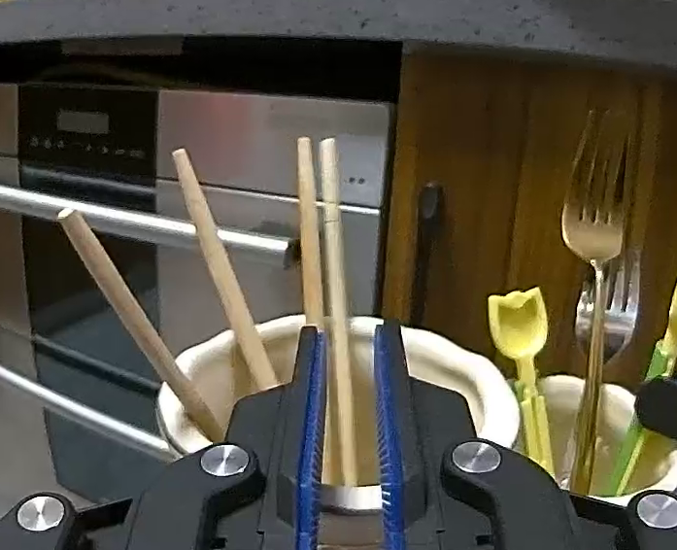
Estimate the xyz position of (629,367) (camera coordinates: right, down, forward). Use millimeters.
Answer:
(213, 73, 401)

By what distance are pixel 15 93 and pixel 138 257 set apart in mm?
229

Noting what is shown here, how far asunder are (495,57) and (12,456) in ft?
2.548

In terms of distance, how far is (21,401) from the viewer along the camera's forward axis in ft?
2.196

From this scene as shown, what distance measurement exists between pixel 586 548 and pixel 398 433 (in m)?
0.034

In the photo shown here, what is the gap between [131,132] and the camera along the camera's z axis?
1.623 feet

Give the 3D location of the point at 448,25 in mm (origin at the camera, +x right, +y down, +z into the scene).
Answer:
(70, -158, 353)

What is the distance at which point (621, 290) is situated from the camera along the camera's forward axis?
22.3 centimetres

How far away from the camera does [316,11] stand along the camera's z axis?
0.380 metres

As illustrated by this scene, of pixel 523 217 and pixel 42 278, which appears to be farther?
pixel 42 278

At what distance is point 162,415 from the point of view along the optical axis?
0.127 metres

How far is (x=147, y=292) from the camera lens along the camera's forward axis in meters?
0.536

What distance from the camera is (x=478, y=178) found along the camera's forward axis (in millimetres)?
404

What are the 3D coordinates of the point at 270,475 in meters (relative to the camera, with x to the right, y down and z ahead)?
(-0.010, 0.030, 0.084)

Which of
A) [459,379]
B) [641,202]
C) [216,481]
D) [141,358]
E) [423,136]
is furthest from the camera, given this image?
[141,358]

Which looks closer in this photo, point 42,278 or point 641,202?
point 641,202

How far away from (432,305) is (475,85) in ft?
0.536

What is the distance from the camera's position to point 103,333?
576 millimetres

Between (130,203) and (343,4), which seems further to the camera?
(130,203)

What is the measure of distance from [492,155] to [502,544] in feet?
1.178

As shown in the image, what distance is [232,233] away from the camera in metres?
0.433

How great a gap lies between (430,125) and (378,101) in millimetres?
44

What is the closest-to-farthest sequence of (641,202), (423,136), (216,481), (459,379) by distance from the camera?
(216,481)
(459,379)
(641,202)
(423,136)
